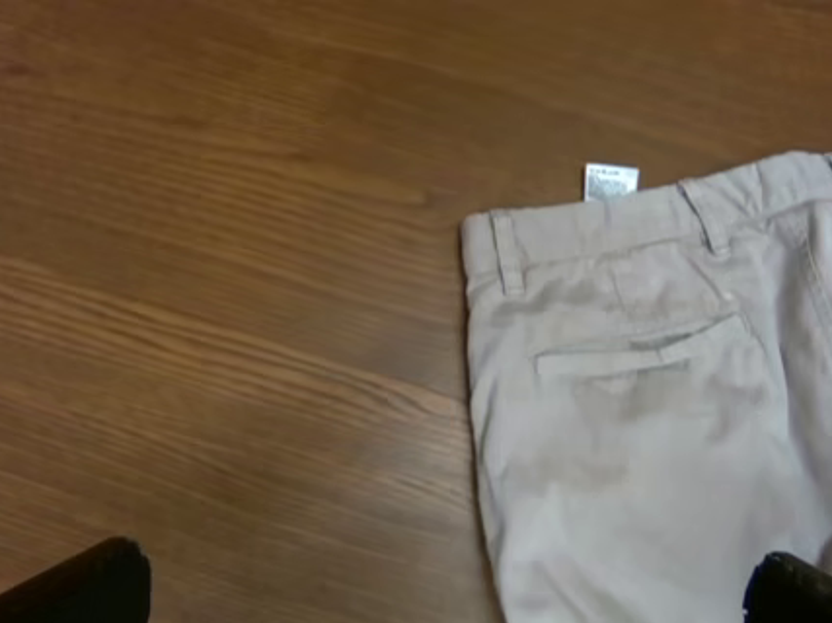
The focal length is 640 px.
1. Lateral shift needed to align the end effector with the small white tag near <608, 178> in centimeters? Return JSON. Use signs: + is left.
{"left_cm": -10.5}
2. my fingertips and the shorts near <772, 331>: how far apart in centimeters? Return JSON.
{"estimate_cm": 38.8}
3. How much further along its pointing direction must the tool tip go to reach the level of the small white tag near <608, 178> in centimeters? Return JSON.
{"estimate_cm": 36.4}
